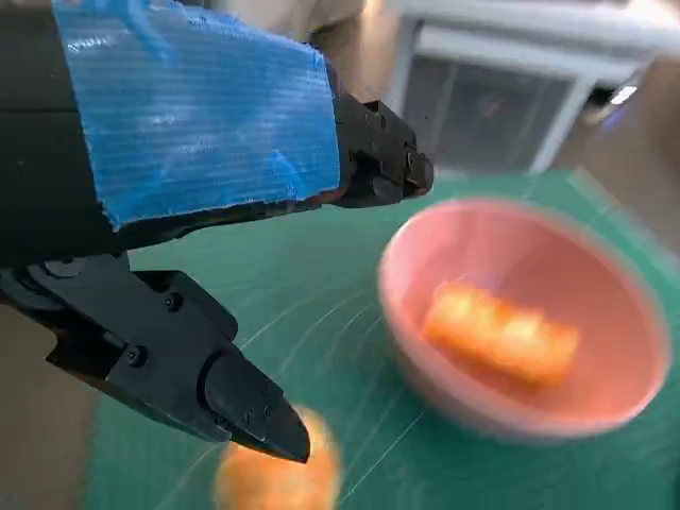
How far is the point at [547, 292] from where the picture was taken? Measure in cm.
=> 37.3cm
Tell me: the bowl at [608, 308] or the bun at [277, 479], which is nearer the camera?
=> the bun
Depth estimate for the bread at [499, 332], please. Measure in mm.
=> 292mm
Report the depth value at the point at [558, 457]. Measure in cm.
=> 31.2cm
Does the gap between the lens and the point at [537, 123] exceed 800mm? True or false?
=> true
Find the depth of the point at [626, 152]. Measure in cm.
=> 213.8cm
